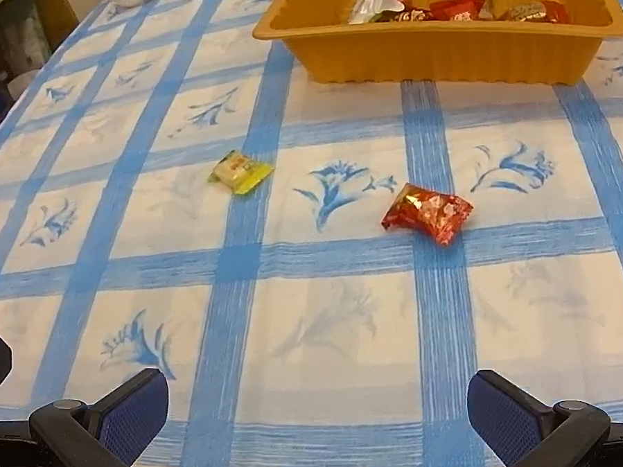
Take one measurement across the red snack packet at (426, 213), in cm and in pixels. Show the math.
Actual span ≈ 4.2 cm
Endpoints: (392, 203), (461, 224)
Span in the image = √((461 - 392)² + (224 - 203)²) = 72 px
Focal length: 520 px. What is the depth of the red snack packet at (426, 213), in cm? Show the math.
Distance from the camera = focal length · actual span / span in the image = 520 · 4.2 / 72 = 30.3 cm
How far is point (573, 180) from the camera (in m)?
0.295
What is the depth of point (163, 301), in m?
0.314
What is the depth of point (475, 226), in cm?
29.3
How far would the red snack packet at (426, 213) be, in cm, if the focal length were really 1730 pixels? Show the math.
Distance from the camera = focal length · actual span / span in the image = 1730 · 4.2 / 72 = 100.9 cm
